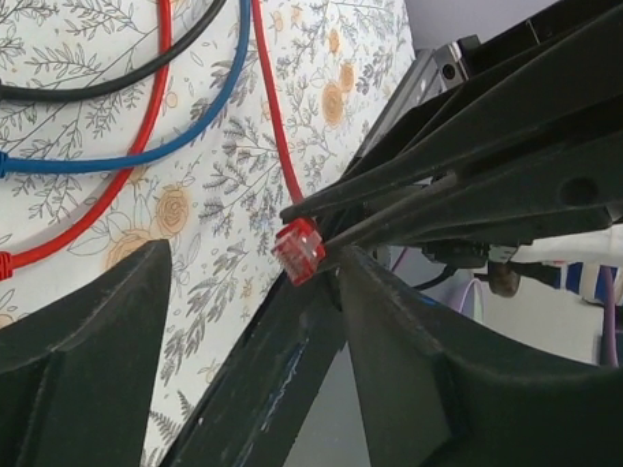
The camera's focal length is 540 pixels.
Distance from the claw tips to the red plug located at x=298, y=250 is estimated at 13 mm.
